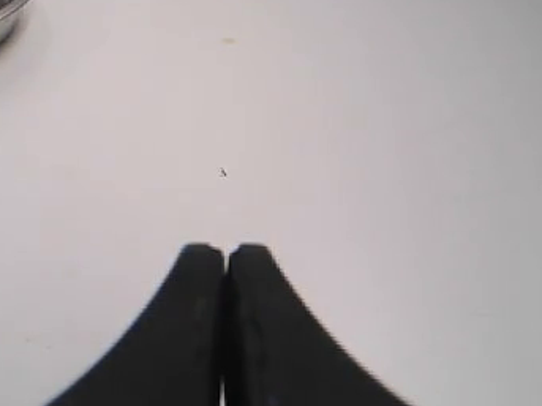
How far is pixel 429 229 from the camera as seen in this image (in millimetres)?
412

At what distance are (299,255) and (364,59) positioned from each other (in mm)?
215

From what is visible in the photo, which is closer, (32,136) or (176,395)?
(176,395)

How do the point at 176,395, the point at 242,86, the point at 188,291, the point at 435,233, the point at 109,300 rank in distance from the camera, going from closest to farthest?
the point at 176,395 → the point at 188,291 → the point at 109,300 → the point at 435,233 → the point at 242,86

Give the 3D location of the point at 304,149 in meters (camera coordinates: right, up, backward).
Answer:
(0.019, 0.031, -0.455)

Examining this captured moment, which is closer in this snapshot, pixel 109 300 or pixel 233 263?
pixel 233 263

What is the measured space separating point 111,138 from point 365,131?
0.154 m

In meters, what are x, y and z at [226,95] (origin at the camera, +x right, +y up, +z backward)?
(-0.028, 0.068, -0.491)

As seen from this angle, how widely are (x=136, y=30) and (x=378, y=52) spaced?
0.574ft

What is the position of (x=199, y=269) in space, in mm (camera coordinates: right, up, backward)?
(-10, -9, -107)

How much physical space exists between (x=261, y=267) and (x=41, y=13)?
19.36 inches

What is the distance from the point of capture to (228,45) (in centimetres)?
54.3

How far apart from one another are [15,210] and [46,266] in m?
0.043

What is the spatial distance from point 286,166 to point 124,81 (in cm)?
12.8

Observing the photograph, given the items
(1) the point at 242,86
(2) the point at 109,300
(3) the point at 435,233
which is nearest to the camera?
(2) the point at 109,300

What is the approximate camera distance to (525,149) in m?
0.483

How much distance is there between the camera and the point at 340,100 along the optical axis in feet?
1.647

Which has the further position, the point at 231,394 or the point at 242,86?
the point at 242,86

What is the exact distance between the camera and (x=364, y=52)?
1.831 feet

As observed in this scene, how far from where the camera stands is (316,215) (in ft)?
1.343

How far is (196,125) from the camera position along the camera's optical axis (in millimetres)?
460

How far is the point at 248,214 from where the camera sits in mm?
404

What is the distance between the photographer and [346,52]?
0.555m
